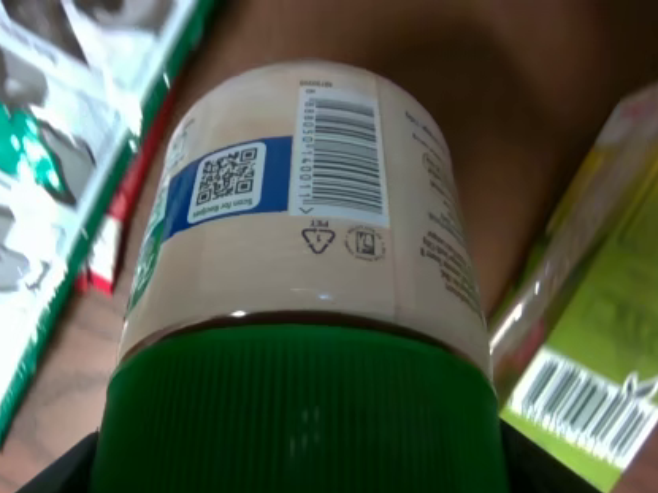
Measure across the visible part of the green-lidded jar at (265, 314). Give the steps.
Actual size ≈ 5.8 cm
Opposite edges: (129, 314), (481, 314)
Size in the image = 481 - 129 = 352 px
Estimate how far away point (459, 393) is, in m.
0.07
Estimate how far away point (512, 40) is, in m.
0.18
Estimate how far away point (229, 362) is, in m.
0.07
